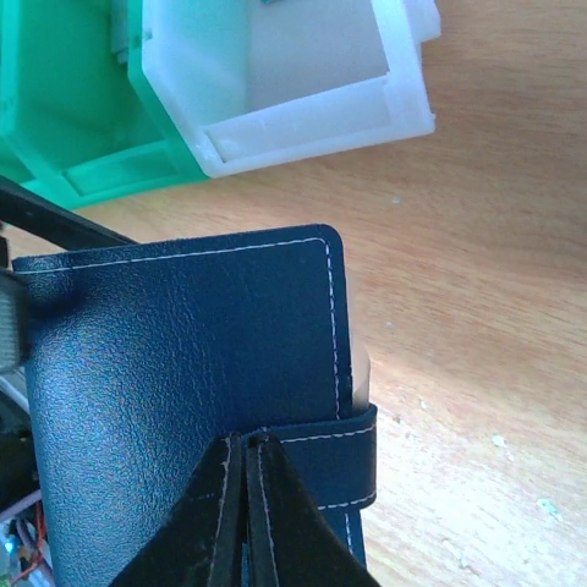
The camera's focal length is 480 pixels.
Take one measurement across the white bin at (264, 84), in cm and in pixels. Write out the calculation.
Real size ≈ 12.3 cm
Opposite edges: (153, 88), (424, 88)
Apparent size = 424 - 153 = 271 px
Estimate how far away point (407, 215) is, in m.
0.23
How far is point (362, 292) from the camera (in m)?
0.24
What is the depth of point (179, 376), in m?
0.10
